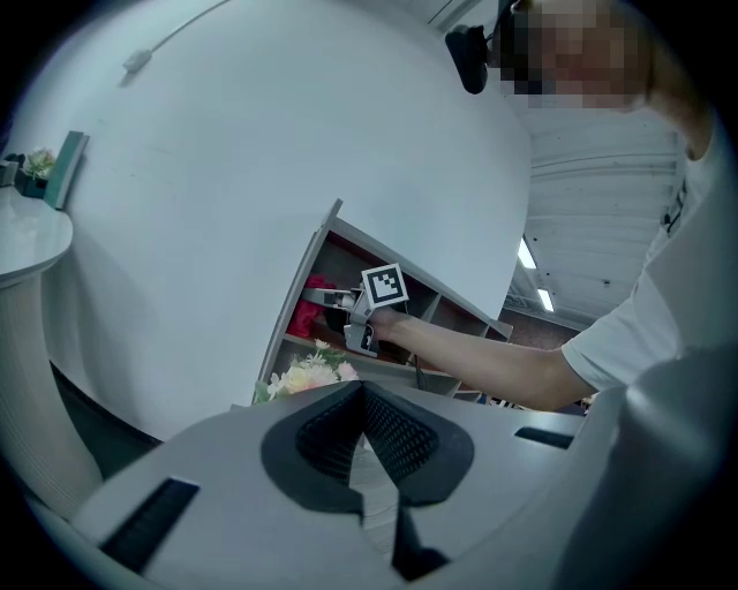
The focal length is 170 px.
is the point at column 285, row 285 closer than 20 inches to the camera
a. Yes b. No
a
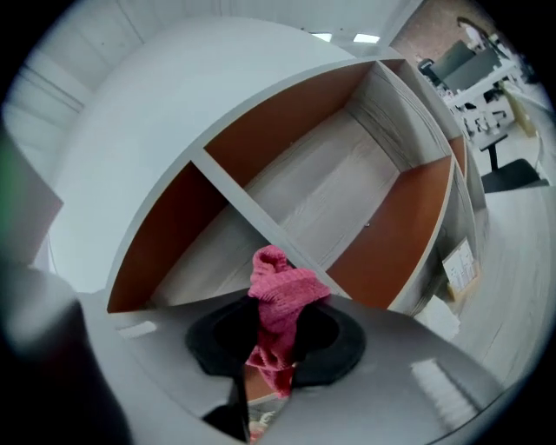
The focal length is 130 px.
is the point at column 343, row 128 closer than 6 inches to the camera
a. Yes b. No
b
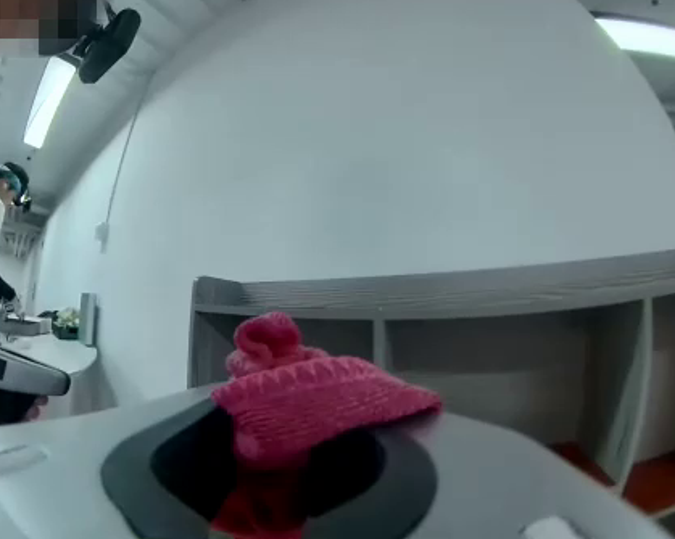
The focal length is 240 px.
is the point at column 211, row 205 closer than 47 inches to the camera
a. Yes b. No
a
